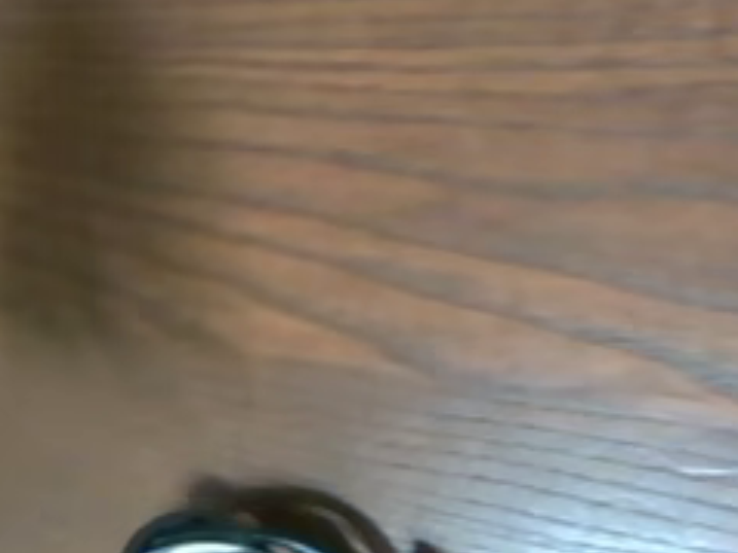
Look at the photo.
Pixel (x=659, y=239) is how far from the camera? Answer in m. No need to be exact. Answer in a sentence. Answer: Along the camera's viewing axis, pixel (x=659, y=239) is 0.25 metres out.
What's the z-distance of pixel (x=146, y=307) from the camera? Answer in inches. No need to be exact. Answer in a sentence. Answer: Looking through the camera, pixel (x=146, y=307) is about 13 inches away.
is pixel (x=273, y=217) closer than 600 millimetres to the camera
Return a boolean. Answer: true
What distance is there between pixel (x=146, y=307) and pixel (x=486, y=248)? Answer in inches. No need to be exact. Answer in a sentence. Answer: Measured in 3D, the distance from pixel (x=146, y=307) to pixel (x=486, y=248) is 5 inches.
